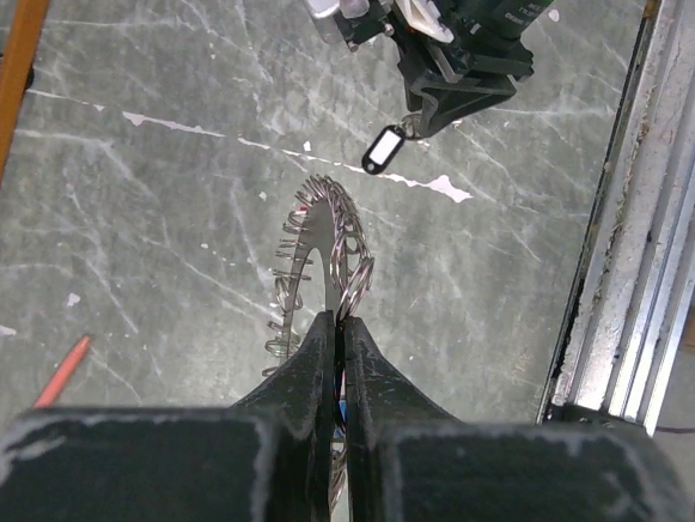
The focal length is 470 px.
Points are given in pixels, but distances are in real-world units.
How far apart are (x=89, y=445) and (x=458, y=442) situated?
1.08 inches

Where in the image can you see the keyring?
(324, 246)

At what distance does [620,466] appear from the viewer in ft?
0.106

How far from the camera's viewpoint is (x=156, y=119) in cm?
43.2

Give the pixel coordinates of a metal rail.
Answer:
(635, 216)

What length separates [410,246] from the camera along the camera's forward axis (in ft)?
1.354

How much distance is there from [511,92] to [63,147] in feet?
1.300

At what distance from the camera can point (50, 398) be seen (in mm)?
428

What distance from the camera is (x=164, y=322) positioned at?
1.400 ft

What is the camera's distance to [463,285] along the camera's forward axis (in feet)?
1.342

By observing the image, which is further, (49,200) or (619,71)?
(49,200)

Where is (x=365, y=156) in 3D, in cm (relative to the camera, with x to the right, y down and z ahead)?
(1.6, -9.2, 41.5)

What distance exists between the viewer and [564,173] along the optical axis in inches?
15.95

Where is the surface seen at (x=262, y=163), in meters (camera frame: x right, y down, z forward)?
(-0.077, -0.088, 0.423)

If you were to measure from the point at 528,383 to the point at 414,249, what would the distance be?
152 millimetres

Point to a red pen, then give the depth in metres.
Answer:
[61, 371], 0.427 metres

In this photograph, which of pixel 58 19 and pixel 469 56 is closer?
pixel 469 56

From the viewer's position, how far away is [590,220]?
403 millimetres

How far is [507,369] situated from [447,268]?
0.101 metres
